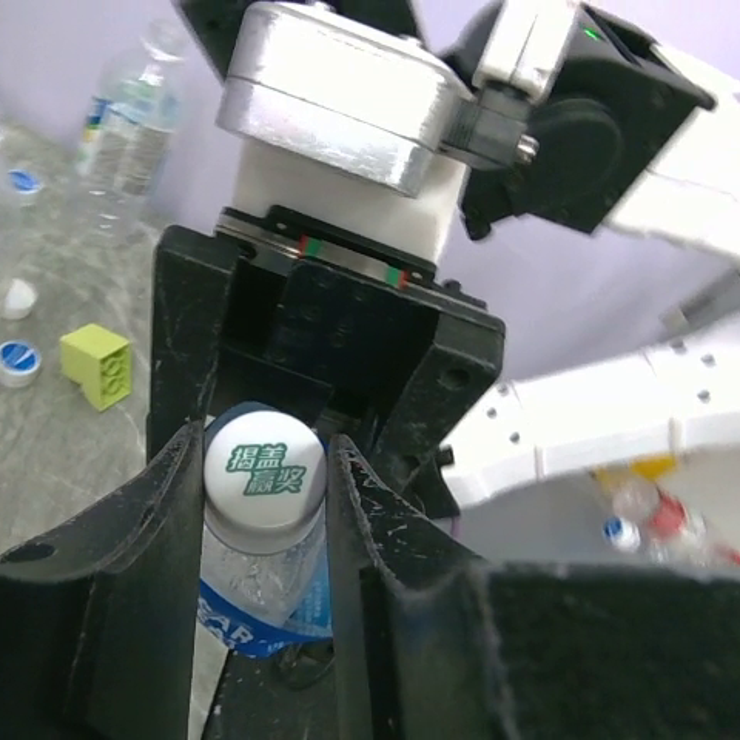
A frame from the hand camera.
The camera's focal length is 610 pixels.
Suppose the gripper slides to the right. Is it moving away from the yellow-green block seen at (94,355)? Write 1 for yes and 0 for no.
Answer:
1
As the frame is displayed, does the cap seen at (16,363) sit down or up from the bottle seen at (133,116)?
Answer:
down
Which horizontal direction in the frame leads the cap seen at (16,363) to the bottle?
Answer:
right
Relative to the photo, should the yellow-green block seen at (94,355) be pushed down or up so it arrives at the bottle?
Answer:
up
